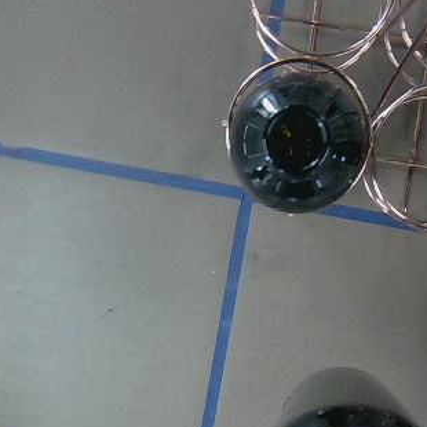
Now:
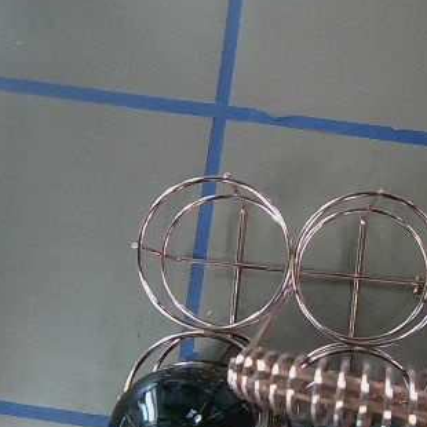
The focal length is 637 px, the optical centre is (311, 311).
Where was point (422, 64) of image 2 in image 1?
out of view
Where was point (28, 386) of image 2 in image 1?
[102, 142]
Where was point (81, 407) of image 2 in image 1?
[156, 165]
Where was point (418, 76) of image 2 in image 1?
out of view
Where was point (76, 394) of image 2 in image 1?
[150, 152]
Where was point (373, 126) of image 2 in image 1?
out of view
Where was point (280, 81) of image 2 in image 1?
out of view
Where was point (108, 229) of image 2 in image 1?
out of view
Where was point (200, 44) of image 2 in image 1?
out of view
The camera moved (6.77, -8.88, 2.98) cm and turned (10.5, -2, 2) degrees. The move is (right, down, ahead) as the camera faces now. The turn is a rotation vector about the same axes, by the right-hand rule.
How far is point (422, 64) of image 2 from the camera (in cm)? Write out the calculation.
Match in image 1: out of view, so can't triangulate
Depth ≈ 46.2 cm
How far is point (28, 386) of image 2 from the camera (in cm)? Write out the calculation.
Match in image 1: (102, 142)
Lens distortion: small
With the camera's turn undone = (102, 142) rotated by (-10.5, 2, -2) degrees = (129, 270)
Shift in y = 270 - 386 = -116 px
Pixels from centre = 270 - 311 = -41 px
Depth = (focal length × move down - pixels from centre × move ahead) / shift = (637 × (-8.88) - (-41) × 2.98) / (-116) = (-5656.56 - (-122.18)) / (-116) = -5534.38 / (-116) = 47.7 cm
